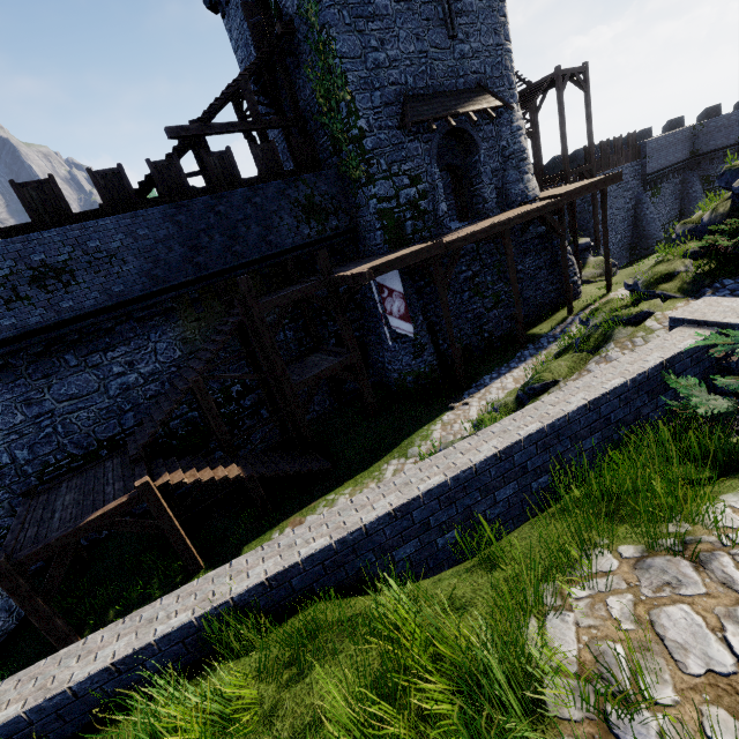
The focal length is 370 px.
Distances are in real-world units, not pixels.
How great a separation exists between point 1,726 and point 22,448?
1188cm

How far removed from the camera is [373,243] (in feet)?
55.2

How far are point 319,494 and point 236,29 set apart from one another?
2305cm

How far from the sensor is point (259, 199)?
14.7 metres

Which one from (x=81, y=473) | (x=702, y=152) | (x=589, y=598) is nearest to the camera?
(x=589, y=598)

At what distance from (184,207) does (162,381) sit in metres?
6.44

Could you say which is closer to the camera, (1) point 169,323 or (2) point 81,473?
(2) point 81,473

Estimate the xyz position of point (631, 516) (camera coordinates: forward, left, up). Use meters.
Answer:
(3.50, -2.48, -1.39)

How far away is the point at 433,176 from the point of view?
16.5 metres

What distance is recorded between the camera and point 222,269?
14.2 meters

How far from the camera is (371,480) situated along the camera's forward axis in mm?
11875

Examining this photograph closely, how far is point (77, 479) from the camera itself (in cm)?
1118

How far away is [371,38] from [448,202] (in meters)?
10.0

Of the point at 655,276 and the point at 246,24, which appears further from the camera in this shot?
the point at 246,24

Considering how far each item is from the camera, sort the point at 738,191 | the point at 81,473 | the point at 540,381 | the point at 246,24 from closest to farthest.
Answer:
the point at 540,381, the point at 81,473, the point at 738,191, the point at 246,24

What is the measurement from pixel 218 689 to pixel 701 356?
287 inches

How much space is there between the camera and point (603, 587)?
287cm

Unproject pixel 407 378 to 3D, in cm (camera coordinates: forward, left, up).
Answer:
(1634, -166, -38)

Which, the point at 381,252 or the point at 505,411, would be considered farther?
the point at 381,252

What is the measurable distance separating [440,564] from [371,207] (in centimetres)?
1460

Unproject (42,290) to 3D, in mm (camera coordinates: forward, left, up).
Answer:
(11367, 10071, 2433)

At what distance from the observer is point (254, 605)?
12.6 feet

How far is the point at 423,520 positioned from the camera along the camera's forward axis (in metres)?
4.40
